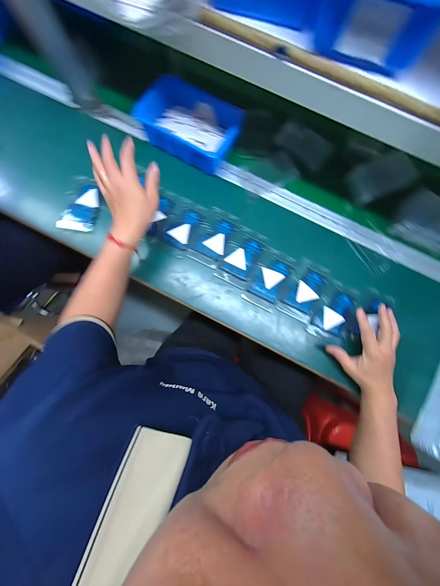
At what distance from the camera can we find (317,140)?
0.475 m

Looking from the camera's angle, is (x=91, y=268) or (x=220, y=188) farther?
(x=220, y=188)

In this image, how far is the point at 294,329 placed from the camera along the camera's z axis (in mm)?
433

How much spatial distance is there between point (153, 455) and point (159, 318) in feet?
2.948

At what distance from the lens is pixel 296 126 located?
489mm

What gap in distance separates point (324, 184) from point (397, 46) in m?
0.264

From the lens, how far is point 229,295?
1.465 ft

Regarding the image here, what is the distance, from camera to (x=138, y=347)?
0.667 metres

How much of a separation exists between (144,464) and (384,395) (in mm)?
418

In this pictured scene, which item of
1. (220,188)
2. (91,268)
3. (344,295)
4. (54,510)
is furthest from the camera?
(220,188)

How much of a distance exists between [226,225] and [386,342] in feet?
1.244

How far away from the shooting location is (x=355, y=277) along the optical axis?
47.2cm

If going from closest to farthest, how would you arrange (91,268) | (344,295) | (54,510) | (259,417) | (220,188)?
1. (54,510)
2. (259,417)
3. (91,268)
4. (344,295)
5. (220,188)

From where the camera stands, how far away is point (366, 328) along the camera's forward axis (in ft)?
1.261

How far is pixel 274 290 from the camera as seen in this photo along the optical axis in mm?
439

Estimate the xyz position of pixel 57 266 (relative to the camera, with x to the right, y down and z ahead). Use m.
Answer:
(-0.613, -0.099, 0.780)

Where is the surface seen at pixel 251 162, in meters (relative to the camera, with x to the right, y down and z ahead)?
(0.073, -0.305, 0.482)

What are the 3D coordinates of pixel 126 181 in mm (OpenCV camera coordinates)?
(-153, -183, 338)

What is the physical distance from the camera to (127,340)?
2.276 feet

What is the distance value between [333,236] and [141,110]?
1.612ft

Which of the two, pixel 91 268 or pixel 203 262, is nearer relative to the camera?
pixel 91 268

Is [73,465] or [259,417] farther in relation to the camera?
[259,417]

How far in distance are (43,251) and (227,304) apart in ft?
2.379
